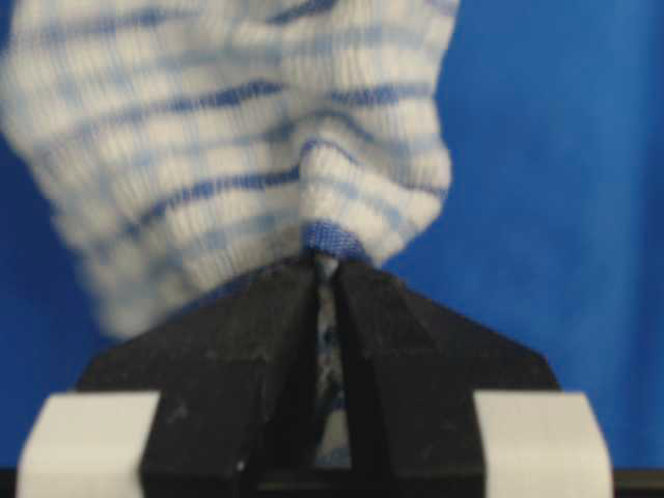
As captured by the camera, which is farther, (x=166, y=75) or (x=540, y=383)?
(x=166, y=75)

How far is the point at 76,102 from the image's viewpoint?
153 mm

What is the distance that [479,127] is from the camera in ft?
0.78

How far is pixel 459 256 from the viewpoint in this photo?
22.9 centimetres

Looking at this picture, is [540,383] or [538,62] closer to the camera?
[540,383]

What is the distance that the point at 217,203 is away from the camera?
0.488 feet

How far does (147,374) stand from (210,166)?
0.09 metres

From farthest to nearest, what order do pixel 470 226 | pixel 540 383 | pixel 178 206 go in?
1. pixel 470 226
2. pixel 178 206
3. pixel 540 383

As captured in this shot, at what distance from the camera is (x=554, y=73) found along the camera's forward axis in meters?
0.24

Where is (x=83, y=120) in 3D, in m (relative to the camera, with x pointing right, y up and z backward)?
(-0.055, 0.029, -0.153)

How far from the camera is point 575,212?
237 millimetres

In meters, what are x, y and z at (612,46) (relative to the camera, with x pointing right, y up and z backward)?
(0.110, 0.074, -0.247)

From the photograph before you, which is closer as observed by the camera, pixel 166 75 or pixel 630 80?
pixel 166 75

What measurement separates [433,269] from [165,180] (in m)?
0.11

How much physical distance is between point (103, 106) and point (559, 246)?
0.16 m

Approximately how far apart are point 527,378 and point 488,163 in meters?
0.18

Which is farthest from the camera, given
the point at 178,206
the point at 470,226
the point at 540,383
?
the point at 470,226

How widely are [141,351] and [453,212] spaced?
172mm

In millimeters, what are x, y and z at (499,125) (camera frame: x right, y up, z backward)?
(65, 43, -238)

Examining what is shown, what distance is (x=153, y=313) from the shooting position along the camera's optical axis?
134mm

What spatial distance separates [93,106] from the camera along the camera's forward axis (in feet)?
0.50

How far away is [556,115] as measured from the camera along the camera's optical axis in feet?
0.79

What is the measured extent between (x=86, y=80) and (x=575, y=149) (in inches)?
6.74
